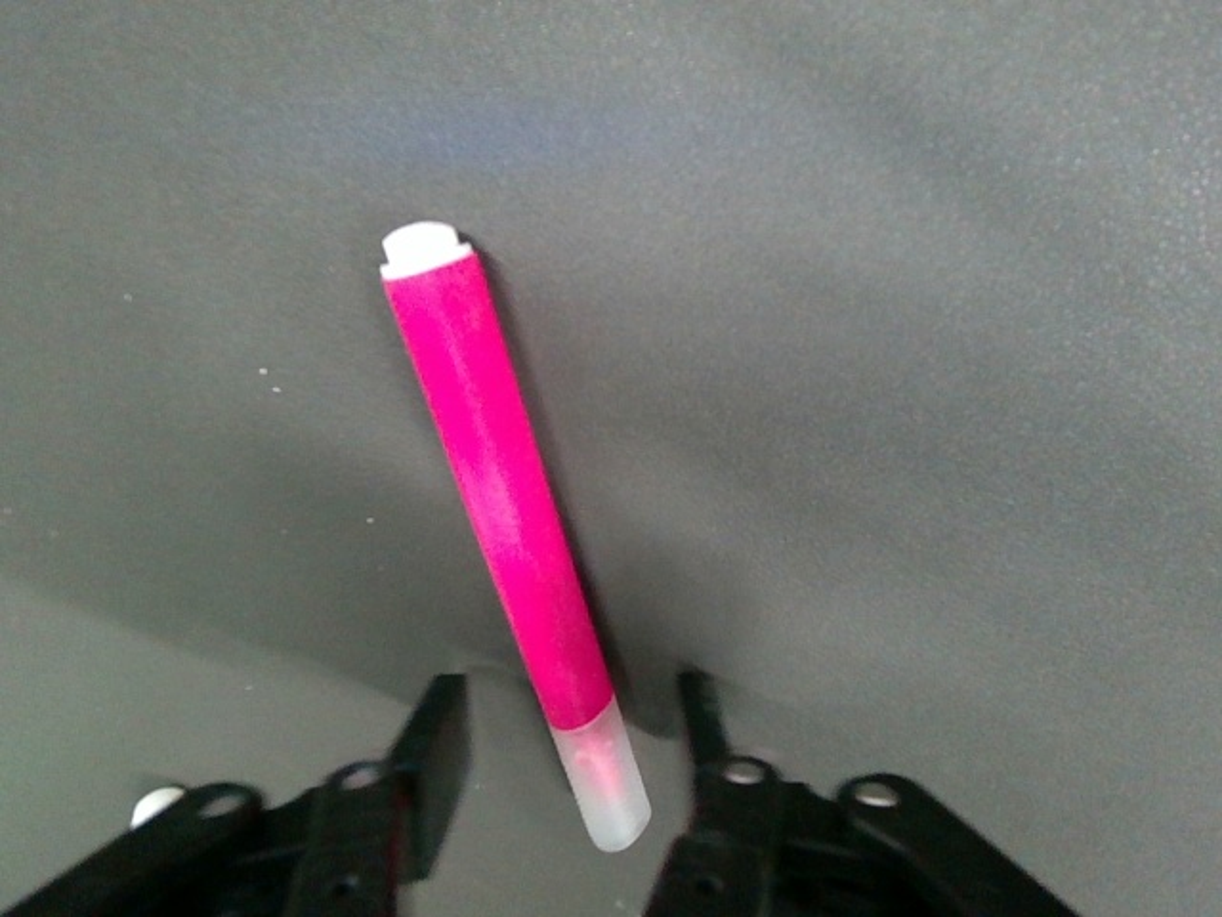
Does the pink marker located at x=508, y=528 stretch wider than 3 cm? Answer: No.
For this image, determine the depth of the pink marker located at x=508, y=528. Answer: About 13.2 cm.
